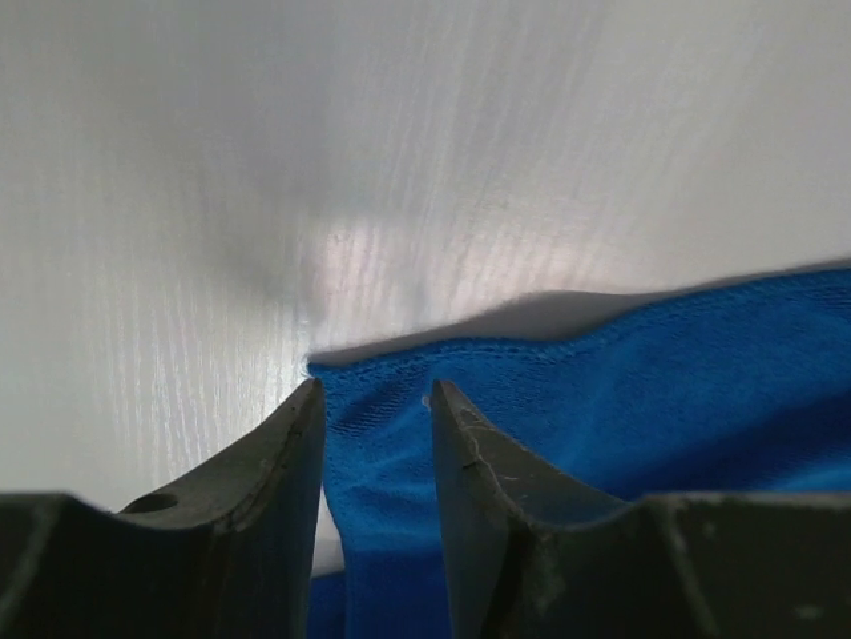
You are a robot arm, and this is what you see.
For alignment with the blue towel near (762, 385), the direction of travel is right.
